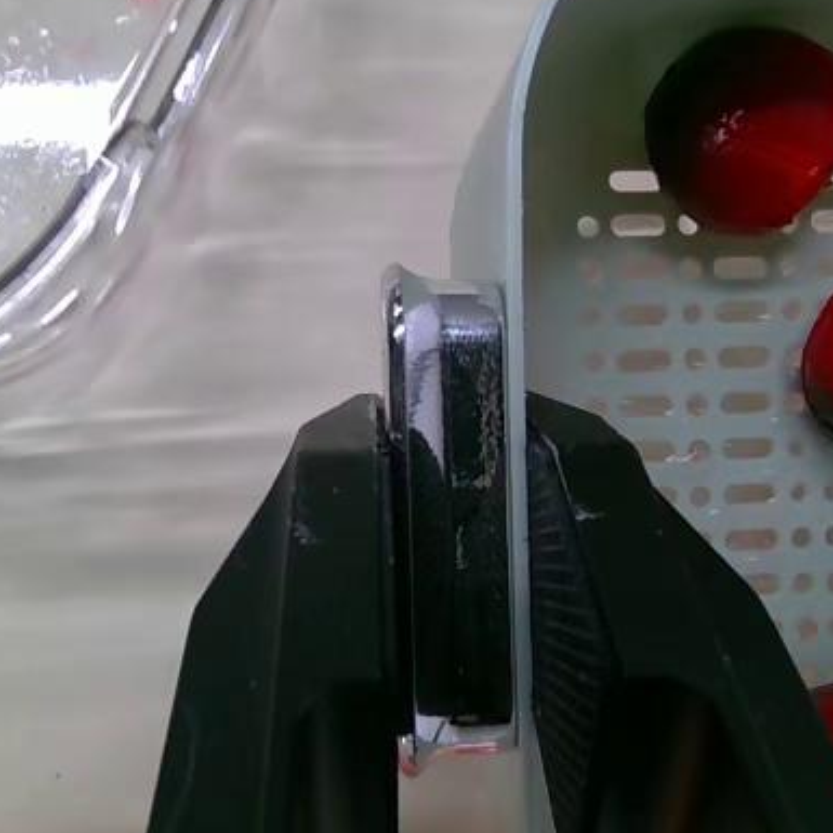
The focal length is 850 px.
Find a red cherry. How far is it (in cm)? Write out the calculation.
Location: (754, 115)
Edges: (683, 54), (820, 192)
Size in pixels = √((820 - 683)² + (192 - 54)²) = 194 px
Physical size ≈ 2.8 cm
Depth = focal length × physical size / size in pixels = 850 × 2.8 / 194 = 12.3 cm
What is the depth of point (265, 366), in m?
0.151
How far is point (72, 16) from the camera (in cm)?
15.6
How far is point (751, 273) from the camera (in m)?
0.133
